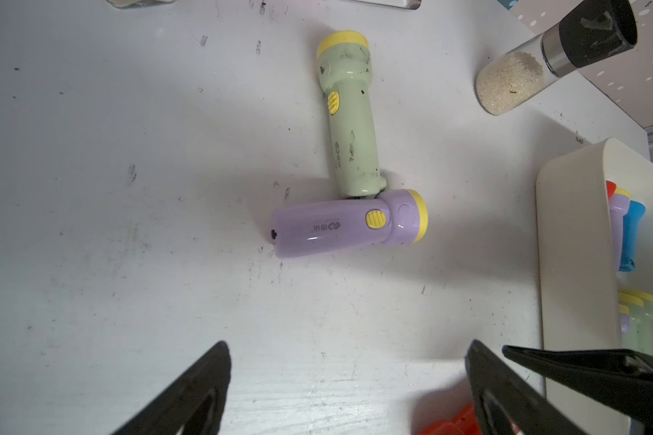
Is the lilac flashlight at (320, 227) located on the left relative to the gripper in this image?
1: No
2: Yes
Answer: 2
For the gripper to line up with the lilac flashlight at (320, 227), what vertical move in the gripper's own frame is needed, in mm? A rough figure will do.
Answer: Up: 6 mm.
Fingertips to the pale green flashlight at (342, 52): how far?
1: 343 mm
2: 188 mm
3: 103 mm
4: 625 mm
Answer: 2
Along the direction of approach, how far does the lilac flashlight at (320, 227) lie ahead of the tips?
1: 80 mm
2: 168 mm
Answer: 1
